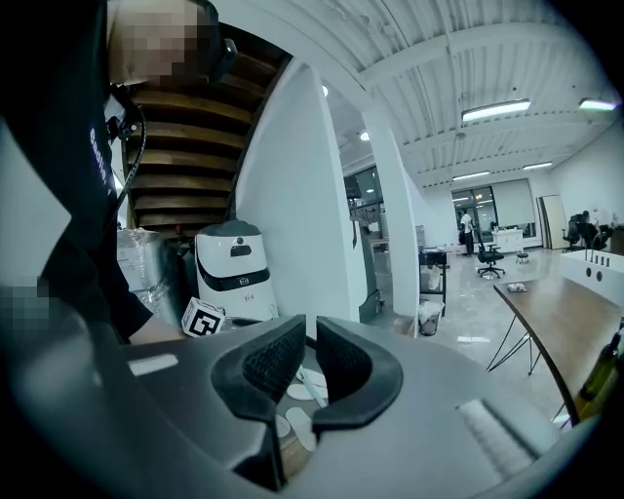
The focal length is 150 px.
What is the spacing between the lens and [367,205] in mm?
7211

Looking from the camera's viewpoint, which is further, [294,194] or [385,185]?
[385,185]

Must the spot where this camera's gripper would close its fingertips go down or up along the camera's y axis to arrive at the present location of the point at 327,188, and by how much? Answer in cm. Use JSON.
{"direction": "up", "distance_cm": 36.8}

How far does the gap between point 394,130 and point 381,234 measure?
542.0 centimetres

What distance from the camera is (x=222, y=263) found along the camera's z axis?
93.2 centimetres

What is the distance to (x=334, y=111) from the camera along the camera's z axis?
12.365 feet

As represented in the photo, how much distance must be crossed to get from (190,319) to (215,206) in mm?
1842

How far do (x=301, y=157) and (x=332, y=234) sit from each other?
59.1cm

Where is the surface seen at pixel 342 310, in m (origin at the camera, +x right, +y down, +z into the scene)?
(0.171, 0.393, 0.807)

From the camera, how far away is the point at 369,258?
4.630 feet

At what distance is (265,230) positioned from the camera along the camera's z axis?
1343 mm

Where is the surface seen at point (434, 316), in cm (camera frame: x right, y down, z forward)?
(124.5, 75.4, 117.0)

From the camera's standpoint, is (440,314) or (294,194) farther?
(440,314)

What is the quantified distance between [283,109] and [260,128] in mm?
457

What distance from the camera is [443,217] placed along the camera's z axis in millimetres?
4535

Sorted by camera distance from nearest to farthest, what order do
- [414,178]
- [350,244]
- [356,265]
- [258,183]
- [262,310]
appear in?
1. [350,244]
2. [262,310]
3. [356,265]
4. [258,183]
5. [414,178]

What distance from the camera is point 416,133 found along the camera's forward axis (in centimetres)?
194.4

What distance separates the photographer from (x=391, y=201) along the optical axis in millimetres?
1314

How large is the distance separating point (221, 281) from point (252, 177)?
1194 mm

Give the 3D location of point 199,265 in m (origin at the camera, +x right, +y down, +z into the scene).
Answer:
(-0.847, 0.166, 0.926)

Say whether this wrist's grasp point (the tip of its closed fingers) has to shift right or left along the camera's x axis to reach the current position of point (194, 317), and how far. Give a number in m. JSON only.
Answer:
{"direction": "left", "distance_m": 0.225}

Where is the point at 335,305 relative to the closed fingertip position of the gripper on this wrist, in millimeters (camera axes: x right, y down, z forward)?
(141, 321, 730)

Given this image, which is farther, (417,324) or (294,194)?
(417,324)

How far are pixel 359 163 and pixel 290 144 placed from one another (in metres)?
7.112

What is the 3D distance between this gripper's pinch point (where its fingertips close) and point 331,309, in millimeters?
846

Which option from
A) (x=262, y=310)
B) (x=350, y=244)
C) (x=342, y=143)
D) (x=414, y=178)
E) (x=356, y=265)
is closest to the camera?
(x=350, y=244)

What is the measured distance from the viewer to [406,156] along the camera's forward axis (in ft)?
8.062
